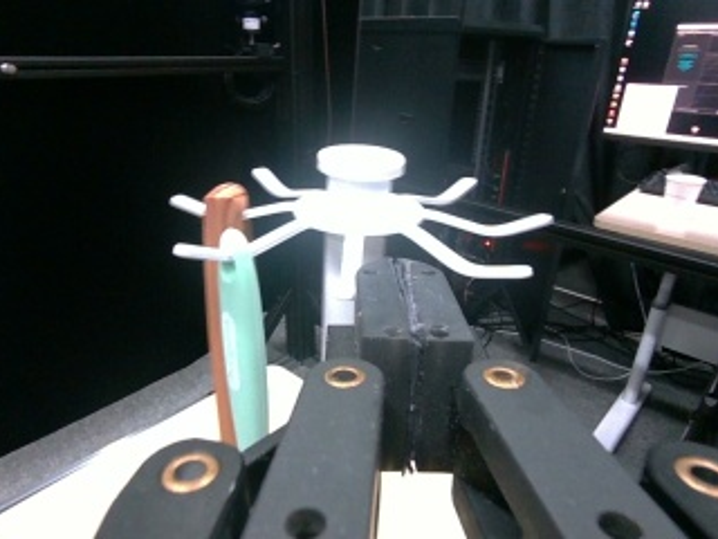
Camera distance of the point at 274,315? [feet]
5.3 feet.
Camera distance of the point at 452,41? [feet]
4.0 feet.
Camera distance of the point at 606,216? [feet]
3.7 feet.
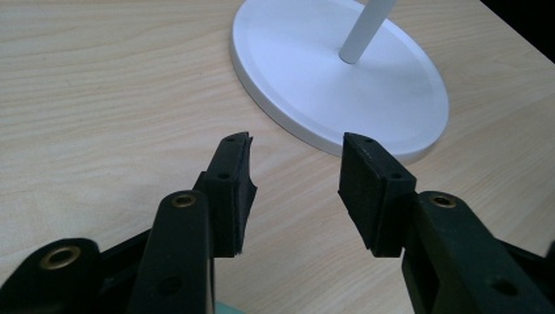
Camera distance of the point at 456,67? [feet]
1.1 feet.
Camera distance of the point at 538,251? [feet]
0.7 feet.
Camera distance of the point at 64,216? [feet]
0.5 feet.
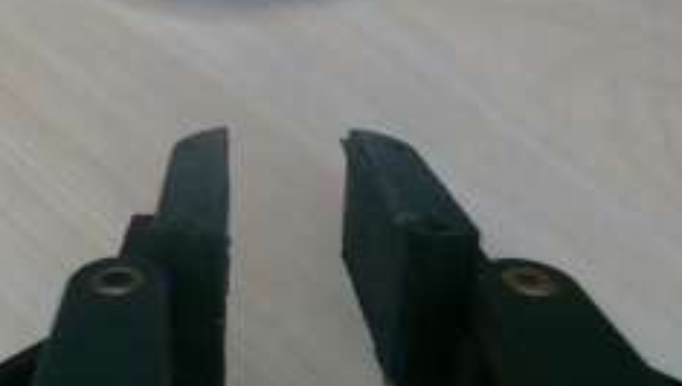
Camera distance of the point at 547,349? [feet]
0.2 feet.
Camera distance of the point at 294,143? [feet]
0.6 feet.
Camera distance of the point at 477,204? [feet]
0.6 feet.
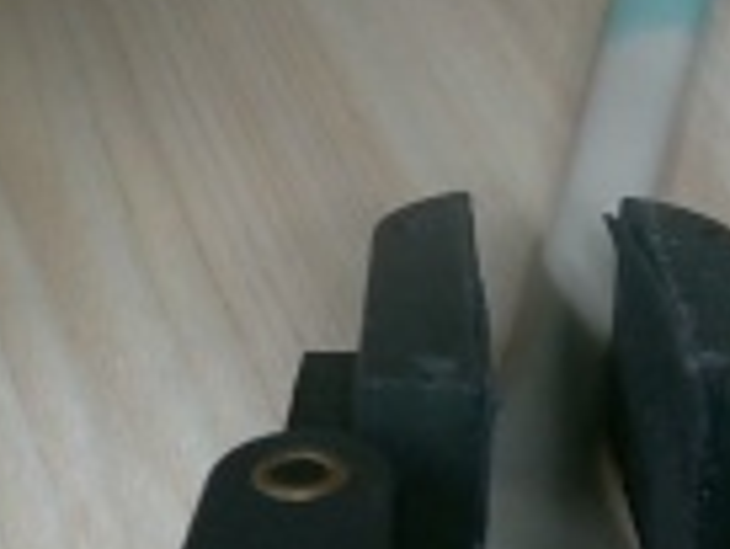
Camera distance of the point at 359,263? [feet]
0.4 feet.
Camera distance of the point at 205,450? [feet]
0.4 feet.
Camera distance of the point at 524,157? [feet]
0.4 feet.
